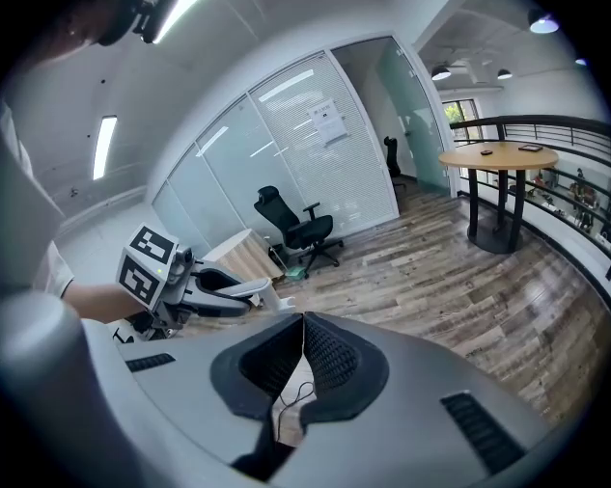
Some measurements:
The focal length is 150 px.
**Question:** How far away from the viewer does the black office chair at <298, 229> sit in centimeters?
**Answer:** 140 centimeters.

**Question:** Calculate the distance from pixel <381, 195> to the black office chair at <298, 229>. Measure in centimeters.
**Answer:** 120 centimeters.

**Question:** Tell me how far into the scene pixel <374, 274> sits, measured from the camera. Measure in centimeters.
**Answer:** 124 centimeters.

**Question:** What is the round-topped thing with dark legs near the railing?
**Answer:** A tall table

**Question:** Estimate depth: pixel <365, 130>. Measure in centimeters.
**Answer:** 137 centimeters.

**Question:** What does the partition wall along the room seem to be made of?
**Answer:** Glass panels

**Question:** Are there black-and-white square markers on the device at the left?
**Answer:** Yes, there are

